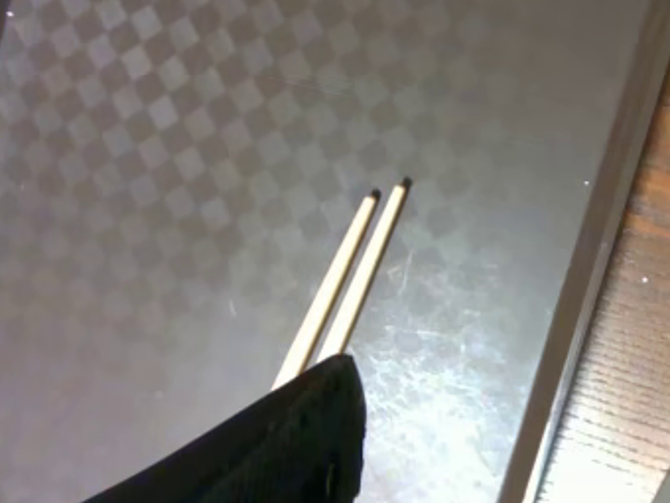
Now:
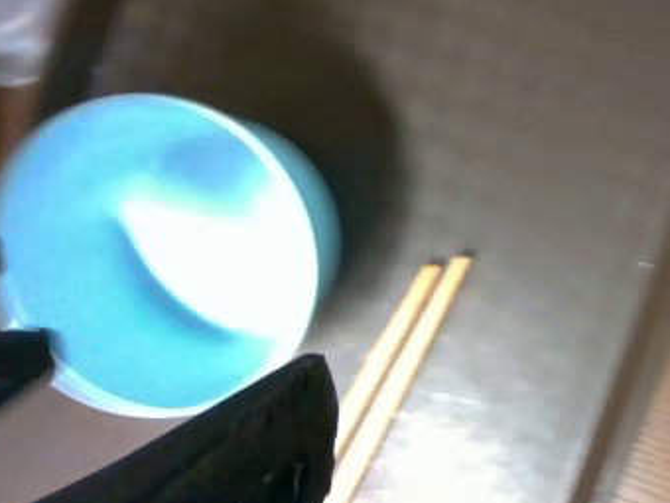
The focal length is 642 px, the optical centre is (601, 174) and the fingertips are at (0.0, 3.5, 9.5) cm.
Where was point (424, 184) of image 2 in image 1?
[358, 114]
